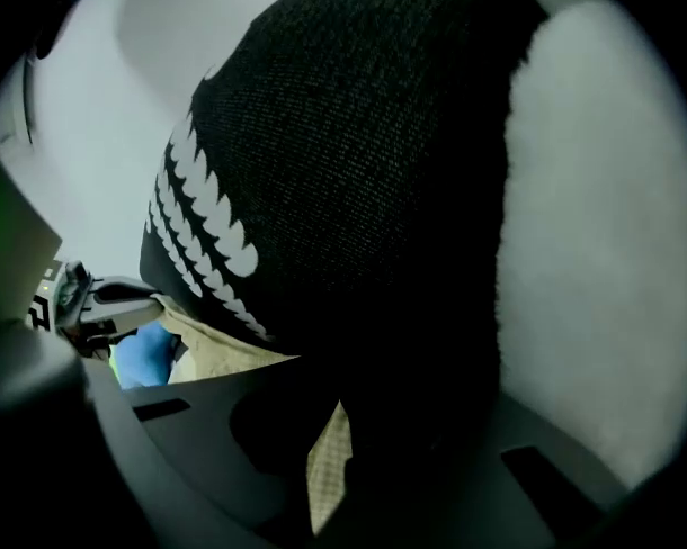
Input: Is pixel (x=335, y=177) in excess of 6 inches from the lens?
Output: no
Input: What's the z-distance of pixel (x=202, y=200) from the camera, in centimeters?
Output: 9.3 centimeters
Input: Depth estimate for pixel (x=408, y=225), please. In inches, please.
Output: 2.6 inches
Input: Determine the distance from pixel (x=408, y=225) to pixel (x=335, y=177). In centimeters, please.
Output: 3.6 centimeters
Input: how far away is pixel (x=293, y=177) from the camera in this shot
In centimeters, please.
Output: 6.8 centimeters
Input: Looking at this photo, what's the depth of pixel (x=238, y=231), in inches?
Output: 3.8 inches
